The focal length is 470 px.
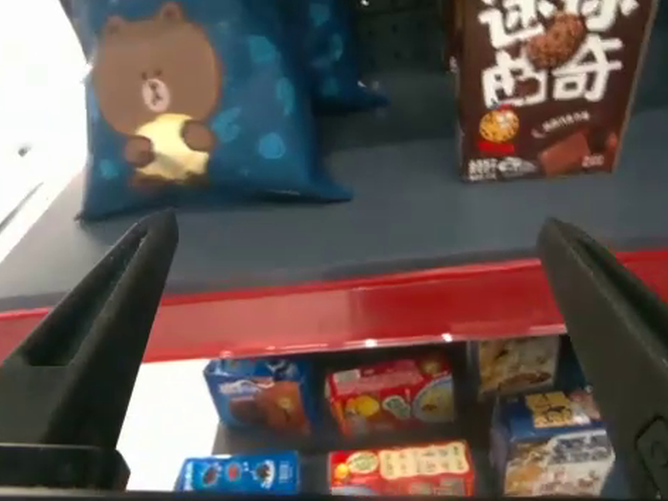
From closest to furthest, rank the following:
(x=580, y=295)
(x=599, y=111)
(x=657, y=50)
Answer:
(x=580, y=295) < (x=599, y=111) < (x=657, y=50)

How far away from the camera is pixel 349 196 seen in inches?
13.02

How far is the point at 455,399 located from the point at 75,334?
24.32 inches

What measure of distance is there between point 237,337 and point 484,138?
7.95 inches

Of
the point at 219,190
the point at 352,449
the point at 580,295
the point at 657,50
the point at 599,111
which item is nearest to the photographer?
the point at 580,295

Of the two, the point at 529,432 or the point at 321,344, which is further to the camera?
the point at 529,432

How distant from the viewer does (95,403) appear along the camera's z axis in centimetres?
8.0

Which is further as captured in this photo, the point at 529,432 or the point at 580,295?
the point at 529,432

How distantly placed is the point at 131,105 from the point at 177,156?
0.046m

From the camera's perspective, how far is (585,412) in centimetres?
45.6

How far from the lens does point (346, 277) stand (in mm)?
285

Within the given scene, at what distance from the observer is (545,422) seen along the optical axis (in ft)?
1.484

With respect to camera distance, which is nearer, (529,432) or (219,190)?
(219,190)

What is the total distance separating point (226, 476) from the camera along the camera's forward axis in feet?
1.752

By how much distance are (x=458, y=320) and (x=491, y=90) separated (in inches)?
5.34

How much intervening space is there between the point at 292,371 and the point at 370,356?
108 mm

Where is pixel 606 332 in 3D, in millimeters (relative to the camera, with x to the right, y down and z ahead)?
(56, 17, 96)

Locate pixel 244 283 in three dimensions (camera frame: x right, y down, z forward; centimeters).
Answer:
(-5.7, 2.1, 29.6)

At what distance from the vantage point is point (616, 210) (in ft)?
0.900

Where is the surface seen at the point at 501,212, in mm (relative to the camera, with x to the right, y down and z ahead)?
(104, -24, 292)

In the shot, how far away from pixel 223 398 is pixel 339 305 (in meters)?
0.424

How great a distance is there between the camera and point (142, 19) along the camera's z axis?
0.955 feet

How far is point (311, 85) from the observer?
1.283 feet
